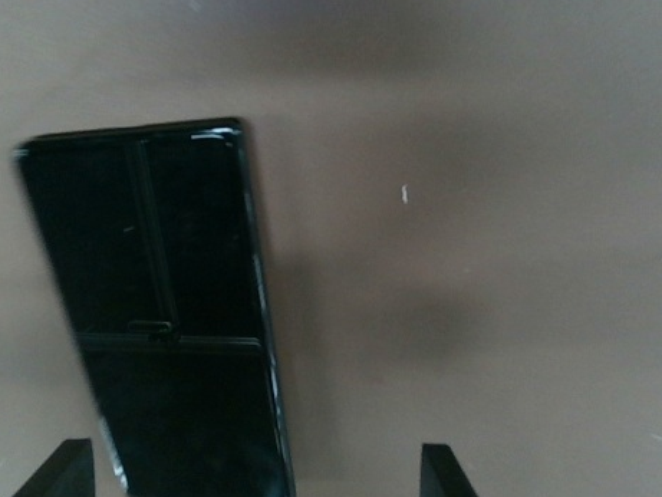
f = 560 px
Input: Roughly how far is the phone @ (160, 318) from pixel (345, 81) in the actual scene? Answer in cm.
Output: Around 10.0 cm.
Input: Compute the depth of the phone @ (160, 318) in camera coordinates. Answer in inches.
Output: Around 7.4 in.
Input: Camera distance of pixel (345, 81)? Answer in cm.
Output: Around 16.4 cm.
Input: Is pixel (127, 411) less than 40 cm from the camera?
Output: Yes.
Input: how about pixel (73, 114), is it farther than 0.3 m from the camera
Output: No.
